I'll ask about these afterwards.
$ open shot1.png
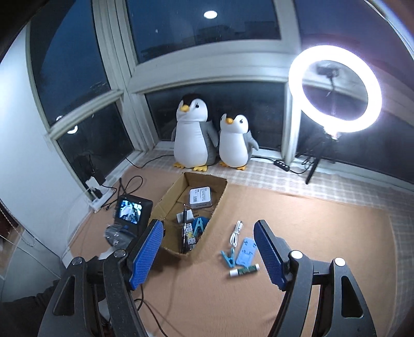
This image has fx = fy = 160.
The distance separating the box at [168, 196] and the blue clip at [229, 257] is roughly 10.4 inches.
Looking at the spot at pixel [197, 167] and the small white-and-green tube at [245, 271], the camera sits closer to the small white-and-green tube at [245, 271].
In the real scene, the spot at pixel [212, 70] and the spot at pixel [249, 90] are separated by 6.0 inches, point to point.
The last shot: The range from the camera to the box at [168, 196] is 19.7 inches.
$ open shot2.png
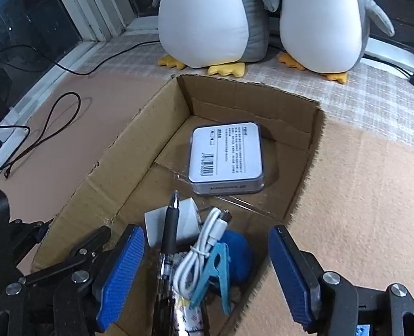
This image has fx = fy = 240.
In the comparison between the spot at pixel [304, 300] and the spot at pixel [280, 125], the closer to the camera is the spot at pixel [304, 300].
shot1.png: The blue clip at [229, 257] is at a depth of 14.2 inches.
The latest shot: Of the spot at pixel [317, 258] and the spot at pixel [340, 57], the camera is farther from the spot at pixel [340, 57].
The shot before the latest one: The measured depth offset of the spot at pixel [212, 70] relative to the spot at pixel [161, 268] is 3.1 inches.
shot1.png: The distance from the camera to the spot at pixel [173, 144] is 32.3 inches.
